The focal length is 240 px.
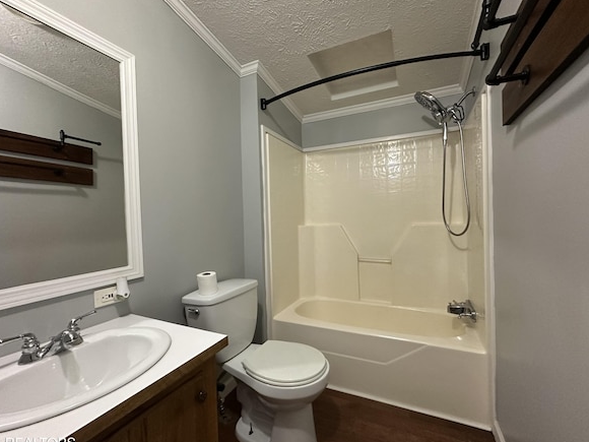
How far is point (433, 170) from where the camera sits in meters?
2.14

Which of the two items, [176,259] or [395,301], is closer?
[176,259]

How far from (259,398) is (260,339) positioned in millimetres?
528

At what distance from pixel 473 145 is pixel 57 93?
215cm

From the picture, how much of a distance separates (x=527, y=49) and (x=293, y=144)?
1.77 metres

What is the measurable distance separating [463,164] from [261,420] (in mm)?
2138

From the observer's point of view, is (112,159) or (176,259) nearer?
(112,159)

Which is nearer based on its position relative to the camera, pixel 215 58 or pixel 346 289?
pixel 215 58

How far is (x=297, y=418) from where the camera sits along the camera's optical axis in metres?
1.23

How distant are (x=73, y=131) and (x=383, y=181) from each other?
2185 millimetres

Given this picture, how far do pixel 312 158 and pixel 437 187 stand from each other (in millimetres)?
1220

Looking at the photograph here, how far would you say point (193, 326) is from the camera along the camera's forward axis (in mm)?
1287

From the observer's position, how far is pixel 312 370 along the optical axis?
1.19 m

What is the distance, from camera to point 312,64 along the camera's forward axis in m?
1.79

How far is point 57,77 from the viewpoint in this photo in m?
0.94

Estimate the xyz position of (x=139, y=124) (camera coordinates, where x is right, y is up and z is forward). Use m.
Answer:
(-0.72, 0.45, 1.15)

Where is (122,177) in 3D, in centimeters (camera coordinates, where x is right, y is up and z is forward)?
(-76, 19, 108)

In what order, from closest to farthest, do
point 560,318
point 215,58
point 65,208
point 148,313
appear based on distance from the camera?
point 560,318, point 65,208, point 148,313, point 215,58

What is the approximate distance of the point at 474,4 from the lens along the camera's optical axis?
1.28 m

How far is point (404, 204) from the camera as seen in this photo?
2237 mm

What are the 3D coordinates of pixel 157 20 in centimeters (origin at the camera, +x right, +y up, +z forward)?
(-69, 102, 125)

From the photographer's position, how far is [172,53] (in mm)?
1331

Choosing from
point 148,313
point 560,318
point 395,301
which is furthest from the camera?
point 395,301
